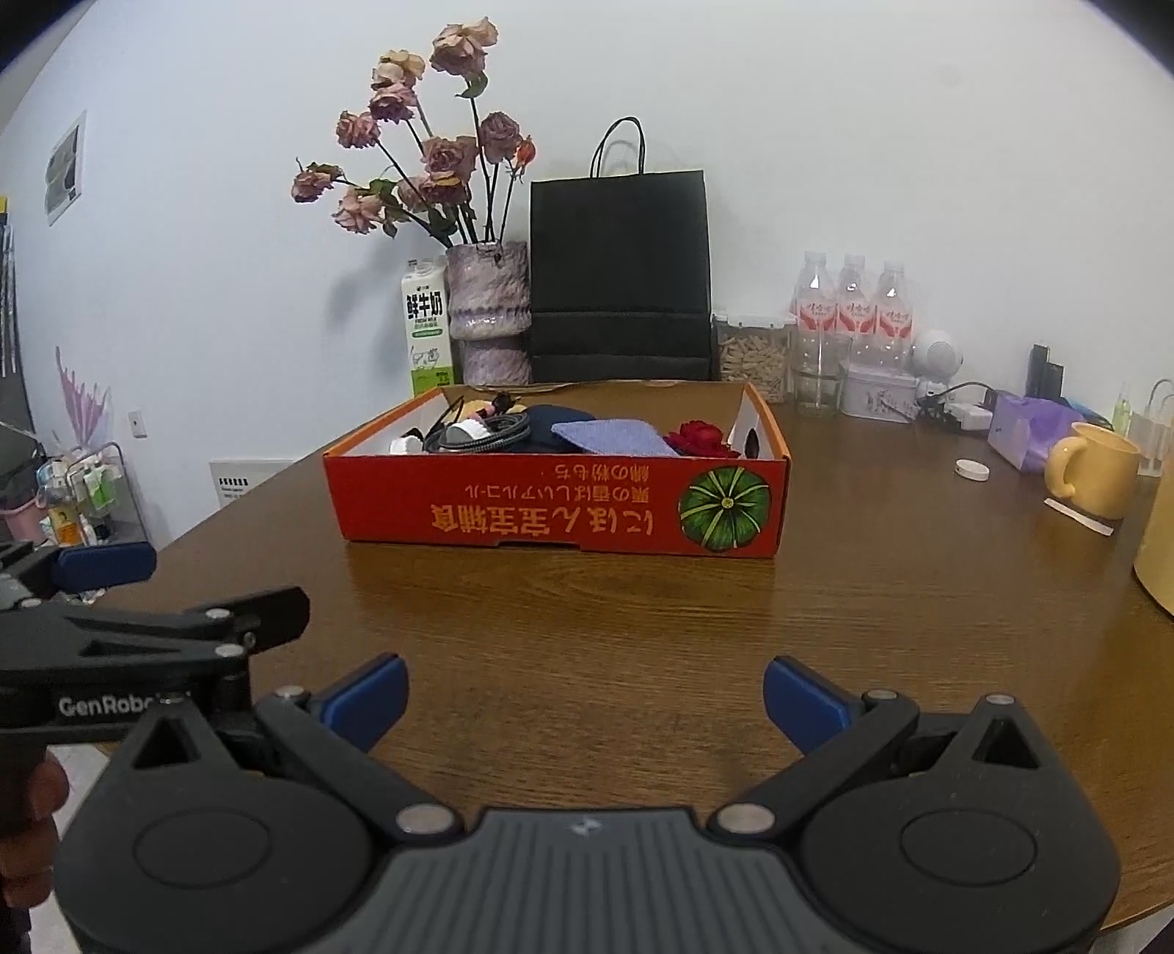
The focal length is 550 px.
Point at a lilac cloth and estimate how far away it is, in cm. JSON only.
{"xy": [625, 439], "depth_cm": 42.3}
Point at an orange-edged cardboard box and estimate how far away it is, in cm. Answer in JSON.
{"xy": [588, 501], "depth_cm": 35.4}
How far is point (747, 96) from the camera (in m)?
0.607
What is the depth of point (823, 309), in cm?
69.3
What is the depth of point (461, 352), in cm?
85.1
